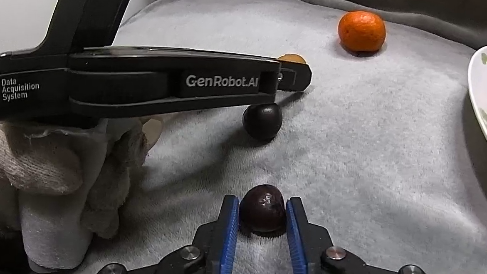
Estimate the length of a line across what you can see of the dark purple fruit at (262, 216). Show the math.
Real size ≈ 2.5 cm
Edges: (262, 184), (262, 235)
Size in the image = 235 − 184 = 51 px
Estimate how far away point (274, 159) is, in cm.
15.0
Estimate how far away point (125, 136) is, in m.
0.113
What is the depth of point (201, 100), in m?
0.084
